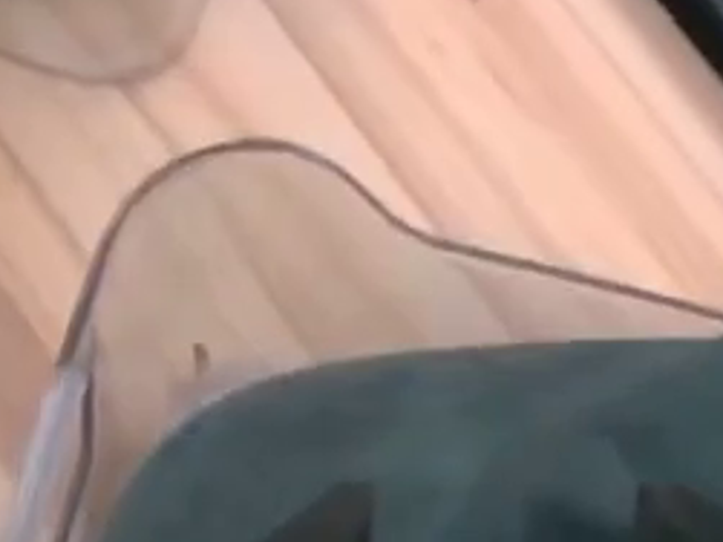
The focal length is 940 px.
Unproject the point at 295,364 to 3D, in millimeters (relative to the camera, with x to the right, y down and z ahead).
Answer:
(-19, 28, 279)

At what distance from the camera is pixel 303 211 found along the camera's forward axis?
297 mm

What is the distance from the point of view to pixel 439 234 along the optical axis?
30.4 cm

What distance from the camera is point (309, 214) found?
0.297 meters

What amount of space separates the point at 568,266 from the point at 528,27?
0.091 meters

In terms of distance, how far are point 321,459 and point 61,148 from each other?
13.1 cm

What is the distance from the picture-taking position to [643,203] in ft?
1.065

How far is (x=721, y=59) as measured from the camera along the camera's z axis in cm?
34.7

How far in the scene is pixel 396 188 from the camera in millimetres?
306

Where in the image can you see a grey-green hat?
(666, 413)

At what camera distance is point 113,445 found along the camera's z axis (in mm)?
260

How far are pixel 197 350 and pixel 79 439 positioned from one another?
4.1cm

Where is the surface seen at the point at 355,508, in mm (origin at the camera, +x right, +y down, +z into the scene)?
(-1, 24, 94)

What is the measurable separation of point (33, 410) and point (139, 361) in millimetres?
31

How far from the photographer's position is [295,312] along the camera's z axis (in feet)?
0.932
